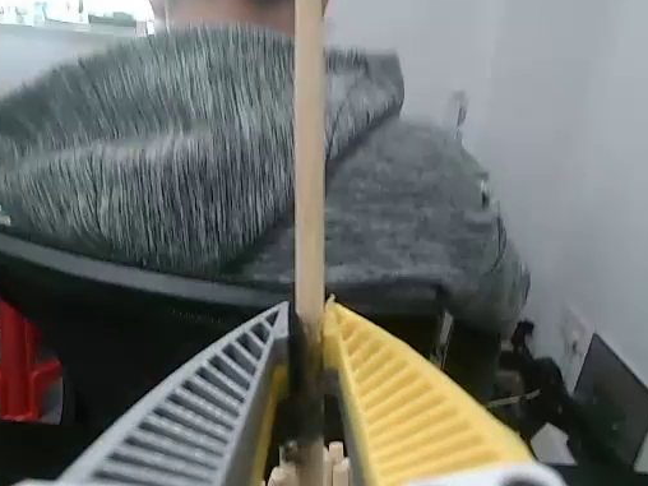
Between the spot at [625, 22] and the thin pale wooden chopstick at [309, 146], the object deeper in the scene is the spot at [625, 22].
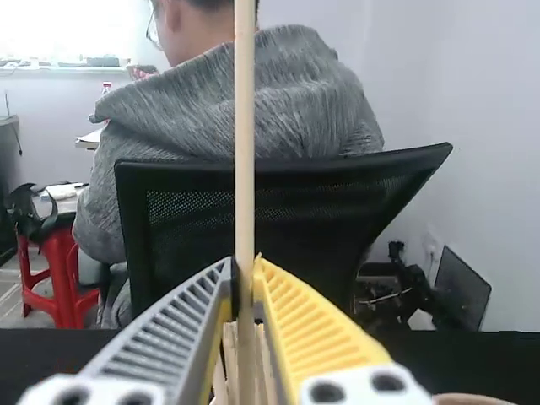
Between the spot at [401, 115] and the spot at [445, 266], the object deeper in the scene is the spot at [401, 115].
